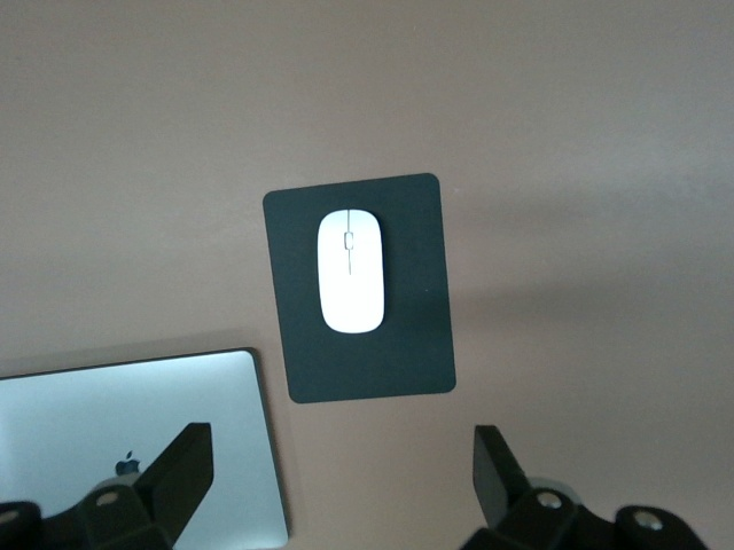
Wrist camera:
**Question:** Estimate, in the real 3D scene, the distance from pixel 624,30 to pixel 595,397. Roughly is fine.
**Answer:** 0.33 metres

**Question:** Estimate, in the real 3D scene, the distance from pixel 619,527 to pixel 273,335. Roughly is fine.
**Answer:** 0.37 metres

**Question:** Estimate, in the real 3D scene, the distance from pixel 593,387 to pixel 450,193. Roughly is fine.
**Answer:** 0.23 metres

**Question:** Can you tell how far pixel 595,397 is from the camera? Roughly is fine.
**Answer:** 0.42 metres

**Question:** Could you estimate how far pixel 624,30 is from the camera? Roughly is fine.
**Answer:** 0.38 metres

**Question:** Work out how far pixel 593,387 is from the camera's viewpoint. Roughly is fine.
**Answer:** 0.42 metres

**Question:** Report the depth value at pixel 273,335. Roughly is fine.
**Answer:** 0.43 metres

